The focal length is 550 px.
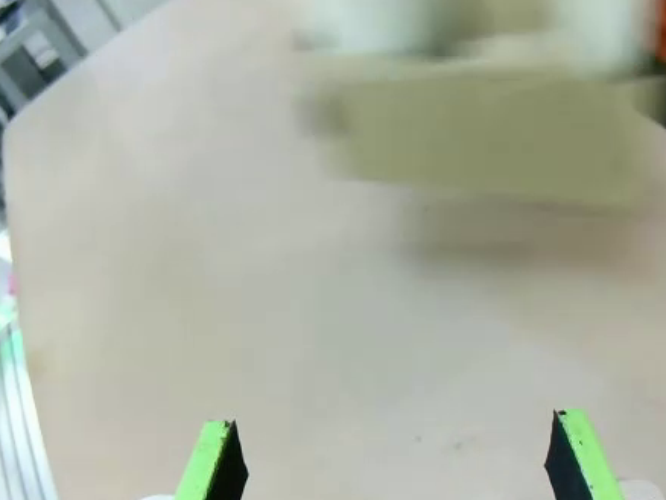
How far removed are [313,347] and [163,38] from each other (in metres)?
0.639

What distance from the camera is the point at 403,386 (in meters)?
0.361

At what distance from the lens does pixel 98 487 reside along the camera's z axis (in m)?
0.393

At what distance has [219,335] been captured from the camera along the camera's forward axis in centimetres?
43.8

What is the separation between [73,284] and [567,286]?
474mm

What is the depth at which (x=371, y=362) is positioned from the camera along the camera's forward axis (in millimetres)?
380

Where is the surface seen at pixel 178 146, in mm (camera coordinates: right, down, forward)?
(-177, -120, 614)

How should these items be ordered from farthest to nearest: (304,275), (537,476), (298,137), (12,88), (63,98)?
(12,88) → (63,98) → (298,137) → (304,275) → (537,476)

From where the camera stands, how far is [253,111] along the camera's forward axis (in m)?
0.602

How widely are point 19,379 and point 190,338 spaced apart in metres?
0.443

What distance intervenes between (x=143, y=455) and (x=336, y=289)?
0.661 ft

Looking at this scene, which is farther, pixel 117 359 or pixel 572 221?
pixel 117 359

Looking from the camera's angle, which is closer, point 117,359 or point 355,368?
point 355,368

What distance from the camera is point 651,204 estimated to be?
1.228 ft

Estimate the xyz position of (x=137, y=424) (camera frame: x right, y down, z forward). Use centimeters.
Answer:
(-16.0, 13.9, 41.5)

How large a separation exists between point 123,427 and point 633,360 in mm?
388

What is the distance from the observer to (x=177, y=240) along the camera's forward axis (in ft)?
1.707

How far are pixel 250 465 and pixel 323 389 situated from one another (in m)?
0.075

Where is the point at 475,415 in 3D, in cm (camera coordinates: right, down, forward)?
(9.0, 10.5, 33.3)

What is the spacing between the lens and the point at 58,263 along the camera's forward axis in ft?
1.882

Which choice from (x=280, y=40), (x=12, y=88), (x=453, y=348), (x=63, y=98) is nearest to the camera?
(x=453, y=348)

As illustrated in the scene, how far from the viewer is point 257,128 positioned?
58.1 cm

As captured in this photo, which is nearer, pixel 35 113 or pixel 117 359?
pixel 117 359
